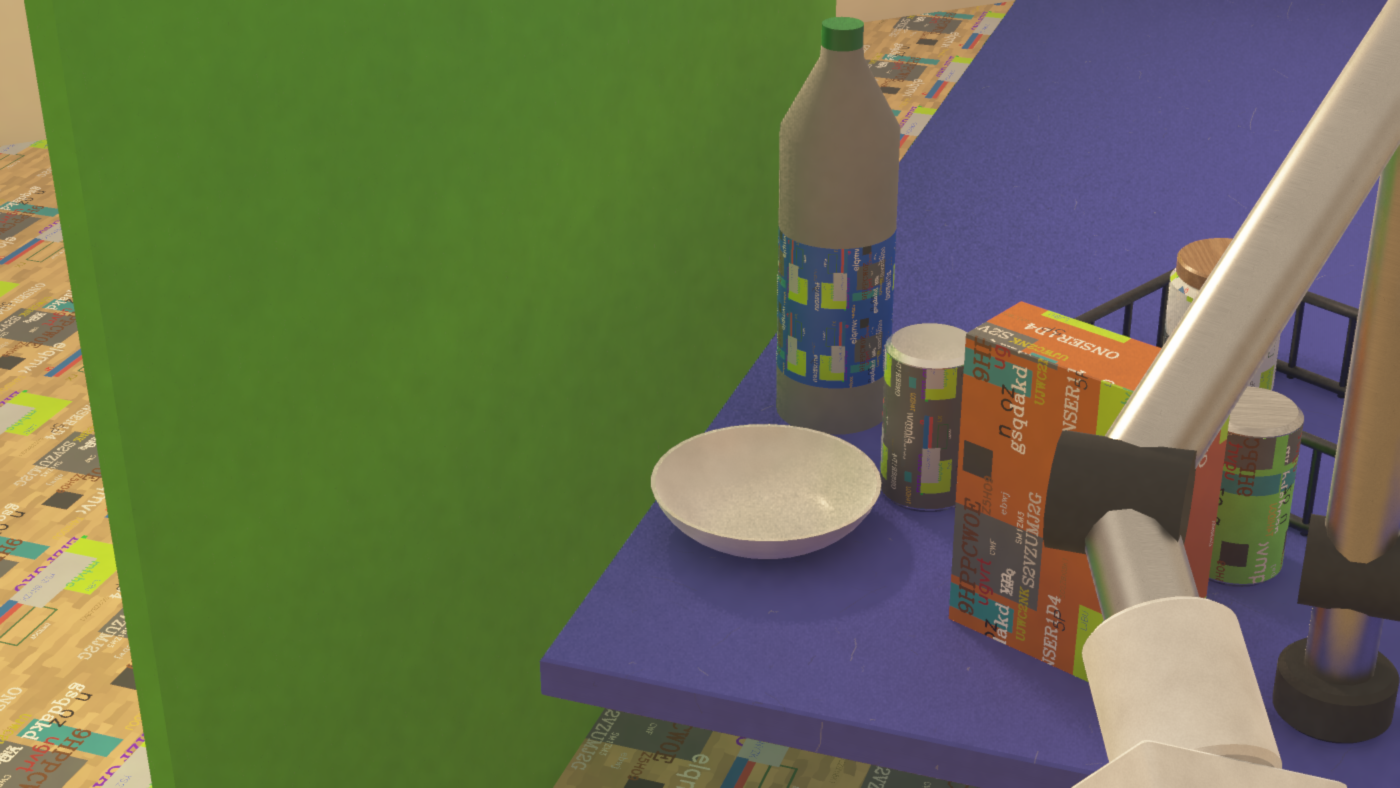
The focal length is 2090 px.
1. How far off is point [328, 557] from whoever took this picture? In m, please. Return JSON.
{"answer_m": 1.67}
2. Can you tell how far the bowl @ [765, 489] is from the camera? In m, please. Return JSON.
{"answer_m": 1.51}
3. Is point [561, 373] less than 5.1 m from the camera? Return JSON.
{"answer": true}
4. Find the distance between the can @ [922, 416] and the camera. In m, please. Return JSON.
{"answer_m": 1.45}
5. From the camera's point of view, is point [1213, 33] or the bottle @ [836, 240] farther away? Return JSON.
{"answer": "point [1213, 33]"}
